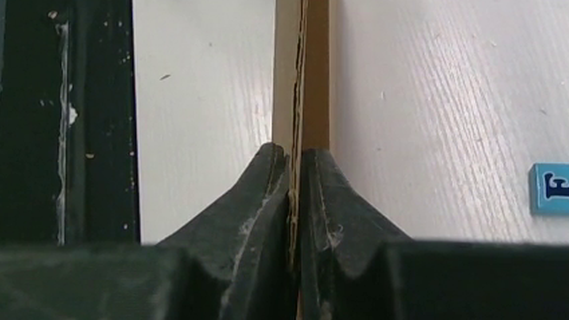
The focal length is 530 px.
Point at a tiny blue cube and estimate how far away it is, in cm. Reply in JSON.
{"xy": [558, 188], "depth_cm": 31.7}
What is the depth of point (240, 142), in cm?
40.1
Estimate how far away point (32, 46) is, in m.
0.48
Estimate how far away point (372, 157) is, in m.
0.37
